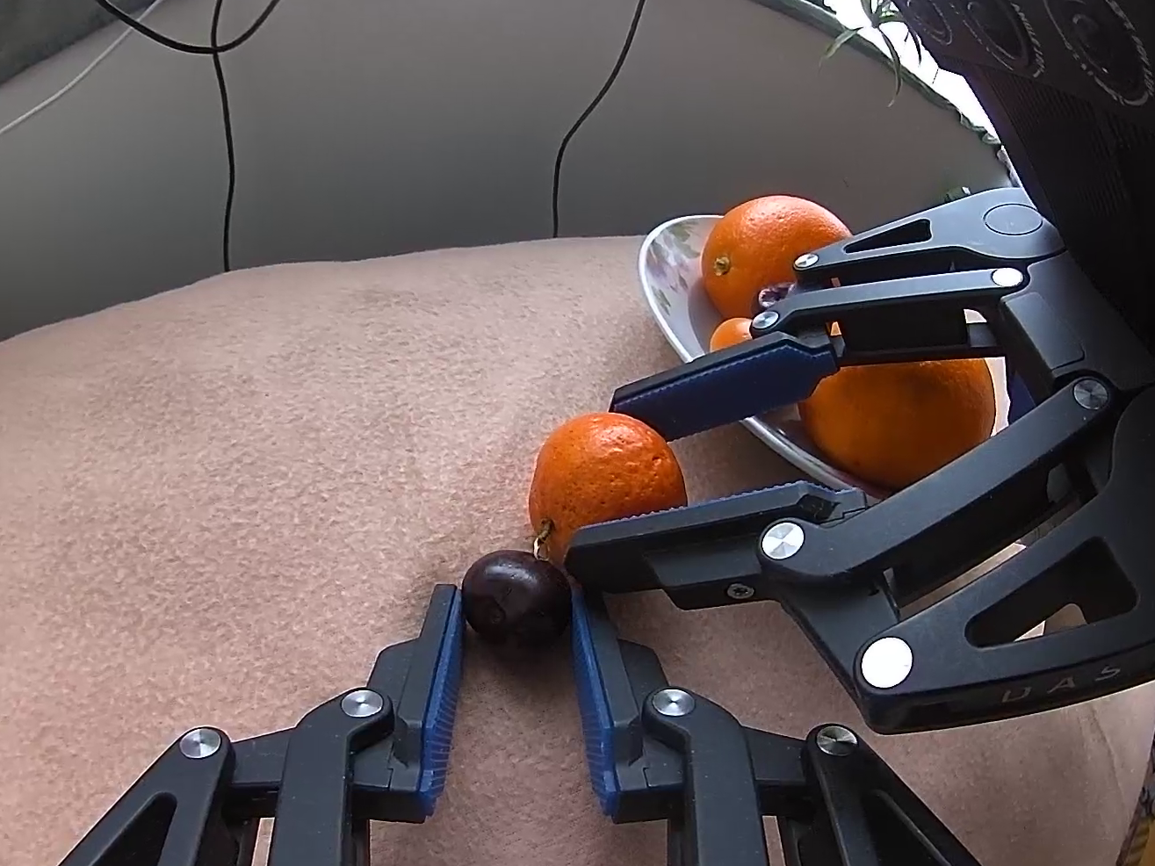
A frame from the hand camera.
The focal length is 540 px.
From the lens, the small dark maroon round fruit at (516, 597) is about 4.5 in away.
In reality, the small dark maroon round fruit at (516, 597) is 0.9 in wide.
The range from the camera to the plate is 8.2 in.
